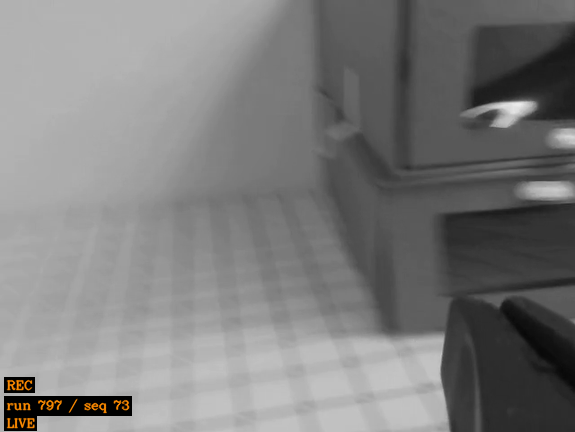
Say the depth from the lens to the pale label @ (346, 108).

57.3 centimeters

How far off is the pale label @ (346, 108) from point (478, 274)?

21.6 centimeters

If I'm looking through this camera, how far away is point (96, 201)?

77.2 centimeters

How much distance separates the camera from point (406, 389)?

43.4 centimeters

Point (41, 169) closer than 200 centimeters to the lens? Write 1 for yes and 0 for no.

1

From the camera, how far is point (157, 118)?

72.4 centimeters

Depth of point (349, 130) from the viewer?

56.0 centimeters

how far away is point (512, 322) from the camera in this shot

10.4 centimeters

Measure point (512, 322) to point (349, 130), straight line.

47.0 centimeters

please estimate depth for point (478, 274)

48.5 centimeters

